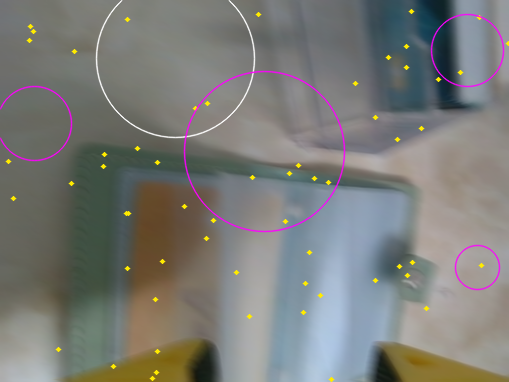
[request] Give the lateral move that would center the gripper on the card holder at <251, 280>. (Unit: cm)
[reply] 1.7 left
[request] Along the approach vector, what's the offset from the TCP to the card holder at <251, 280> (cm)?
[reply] 5.3
